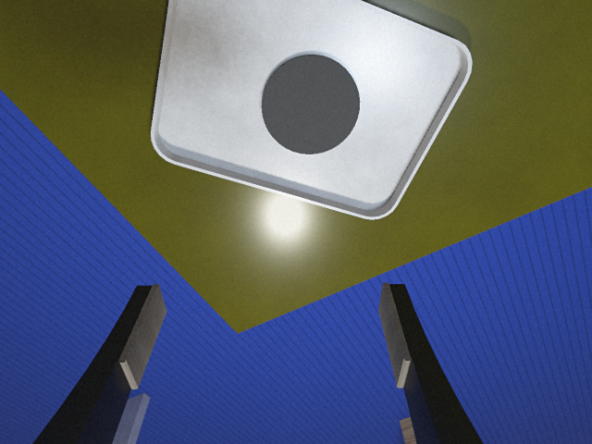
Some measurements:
**Question:** Please estimate how far the tray at [237, 70] lies from the coaster at [310, 104].
**Answer:** 0.2 feet

**Question:** Check whether the distance from the camera to the coaster at [310, 104] is below 0.73 feet.
**Answer:** no

**Question:** The spot at [499, 414] from the spot at [61, 204], distance?
**Answer:** 7.4 feet

